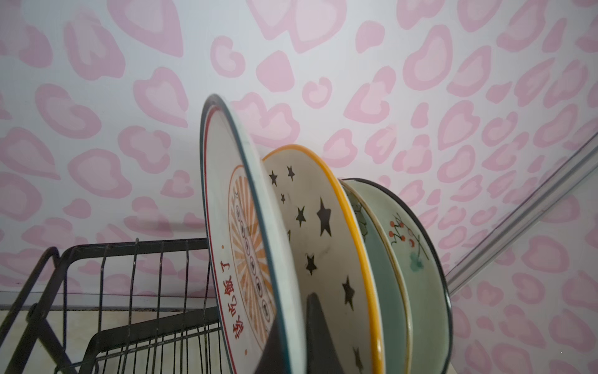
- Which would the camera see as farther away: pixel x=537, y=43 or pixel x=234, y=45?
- Pixel x=537, y=43
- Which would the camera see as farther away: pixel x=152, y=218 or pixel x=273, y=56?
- Pixel x=152, y=218
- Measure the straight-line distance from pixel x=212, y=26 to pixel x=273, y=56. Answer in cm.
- About 7.0 centimeters
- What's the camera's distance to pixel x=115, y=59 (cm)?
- About 22.6 centimeters
